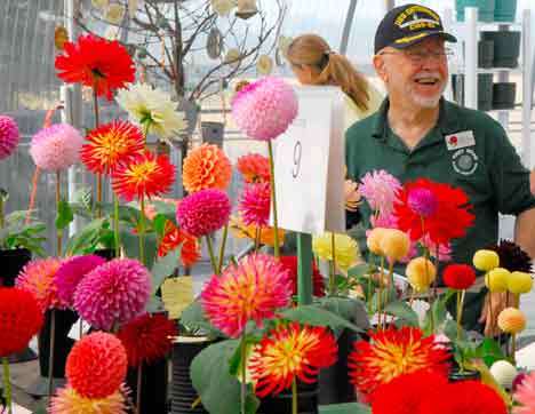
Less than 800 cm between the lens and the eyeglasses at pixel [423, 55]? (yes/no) yes
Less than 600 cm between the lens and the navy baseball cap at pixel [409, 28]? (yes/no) yes
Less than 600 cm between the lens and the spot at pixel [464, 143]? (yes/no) yes
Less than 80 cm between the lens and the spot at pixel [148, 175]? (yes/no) no
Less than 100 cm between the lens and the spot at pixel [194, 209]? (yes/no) no
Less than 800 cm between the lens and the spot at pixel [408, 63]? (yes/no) yes
